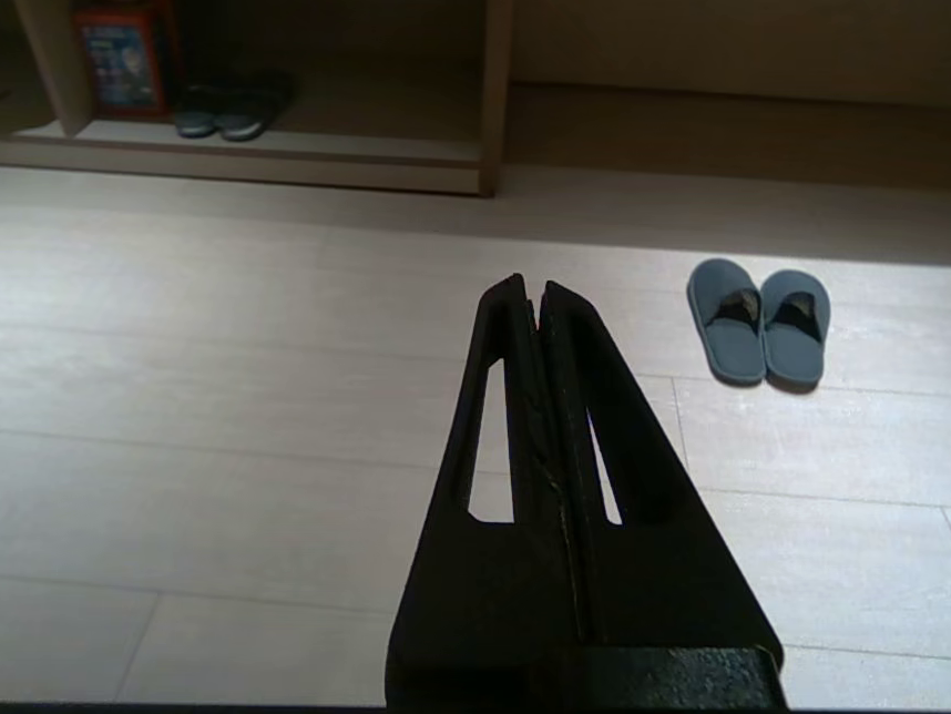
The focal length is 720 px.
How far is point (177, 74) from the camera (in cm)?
146.2
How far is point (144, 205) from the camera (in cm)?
132.2
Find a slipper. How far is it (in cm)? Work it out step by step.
Position in the image: (725, 302)
Opposite edges: (701, 332), (760, 313)
Apparent size = sqrt((760 - 701)**2 + (332 - 313)**2) = 62 px
Actual size ~ 9.7 cm
Depth = focal length * actual size / apparent size = 720 * 9.7 / 62 = 112.6 cm
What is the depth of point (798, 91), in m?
1.715
